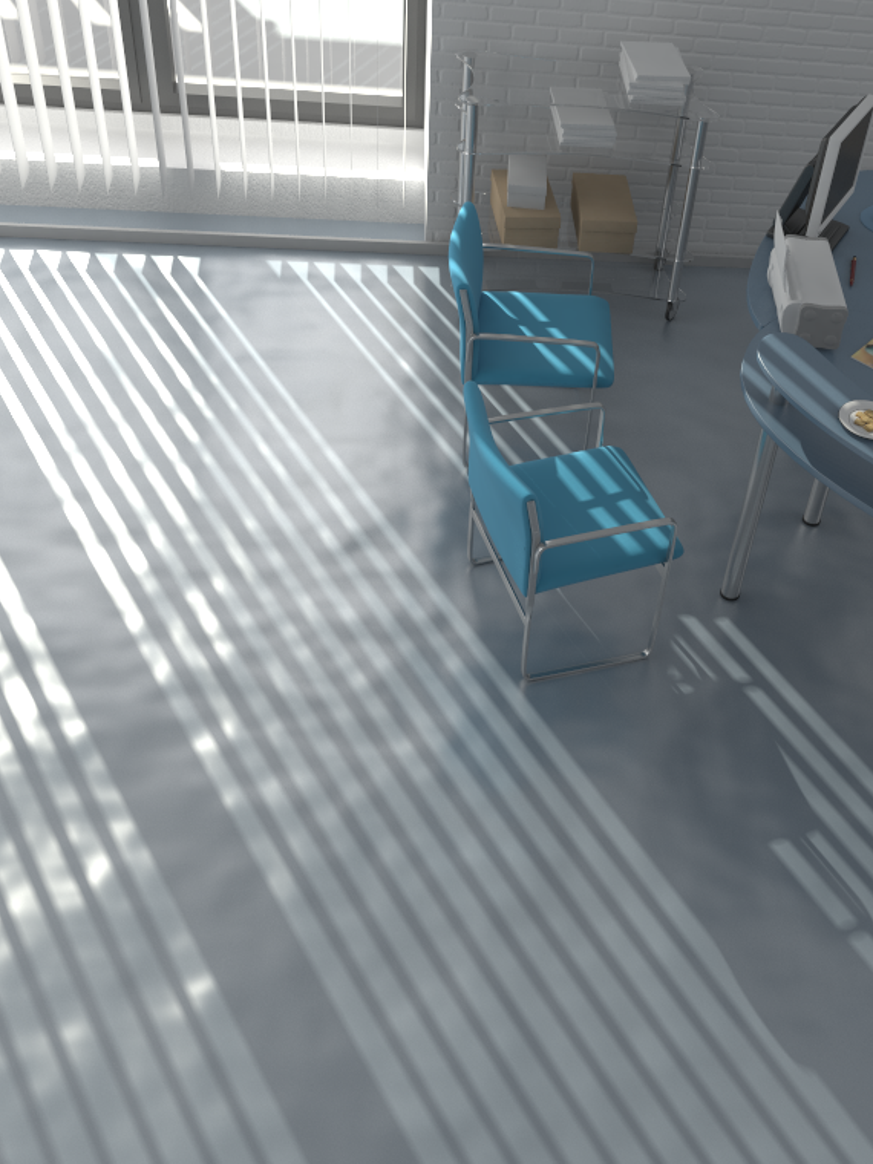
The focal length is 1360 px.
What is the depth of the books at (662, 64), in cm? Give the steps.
Edge pixels: (625, 44), (689, 82)
Actual span ~ 26.1 cm
Span in pixels = sqrt((689 - 625)**2 + (82 - 44)**2) = 74 px
Distance from the camera = focal length * actual span / span in pixels = 1360 * 26.1 / 74 = 479.7 cm
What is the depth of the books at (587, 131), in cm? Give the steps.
Edge pixels: (553, 129), (616, 129)
Actual span ~ 22.5 cm
Span in pixels = 616 - 553 = 63 px
Distance from the camera = focal length * actual span / span in pixels = 1360 * 22.5 / 63 = 485.7 cm
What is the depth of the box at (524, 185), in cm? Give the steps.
Edge pixels: (527, 154), (527, 209)
Actual span ~ 20.1 cm
Span in pixels = 209 - 154 = 55 px
Distance from the camera = focal length * actual span / span in pixels = 1360 * 20.1 / 55 = 497.0 cm
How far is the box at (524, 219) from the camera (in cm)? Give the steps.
Edge pixels: (505, 169), (505, 243)
Actual span ~ 27.7 cm
Span in pixels = 243 - 169 = 74 px
Distance from the camera = focal length * actual span / span in pixels = 1360 * 27.7 / 74 = 509.1 cm
